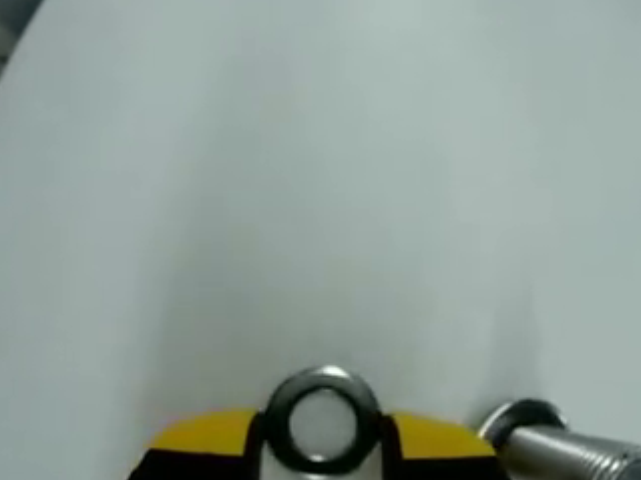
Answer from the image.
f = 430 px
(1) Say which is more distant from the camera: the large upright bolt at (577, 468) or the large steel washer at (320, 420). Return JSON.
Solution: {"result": "large steel washer"}
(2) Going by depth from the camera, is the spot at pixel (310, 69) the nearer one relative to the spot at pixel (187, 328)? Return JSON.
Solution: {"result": false}
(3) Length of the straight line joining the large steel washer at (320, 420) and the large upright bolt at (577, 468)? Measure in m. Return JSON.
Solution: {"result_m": 0.073}
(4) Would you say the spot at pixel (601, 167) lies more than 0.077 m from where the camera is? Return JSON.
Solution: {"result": true}
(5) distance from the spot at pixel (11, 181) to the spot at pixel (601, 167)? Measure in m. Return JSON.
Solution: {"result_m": 0.238}
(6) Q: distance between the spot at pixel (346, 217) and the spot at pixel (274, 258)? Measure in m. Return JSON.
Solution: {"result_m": 0.026}
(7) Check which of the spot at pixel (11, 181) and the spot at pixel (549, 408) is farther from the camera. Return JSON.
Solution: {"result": "spot at pixel (11, 181)"}
